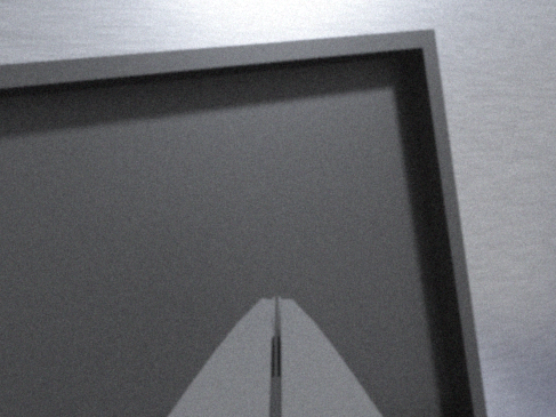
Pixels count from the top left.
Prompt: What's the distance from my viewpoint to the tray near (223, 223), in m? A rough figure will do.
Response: 0.18m

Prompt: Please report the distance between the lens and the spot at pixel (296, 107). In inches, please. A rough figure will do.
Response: 7in

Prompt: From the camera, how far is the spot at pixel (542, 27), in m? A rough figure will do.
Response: 0.23m

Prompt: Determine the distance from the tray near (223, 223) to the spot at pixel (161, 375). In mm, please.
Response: 64mm

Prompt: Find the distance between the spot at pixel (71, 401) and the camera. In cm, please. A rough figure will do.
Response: 17cm

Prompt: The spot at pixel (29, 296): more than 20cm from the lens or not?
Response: no

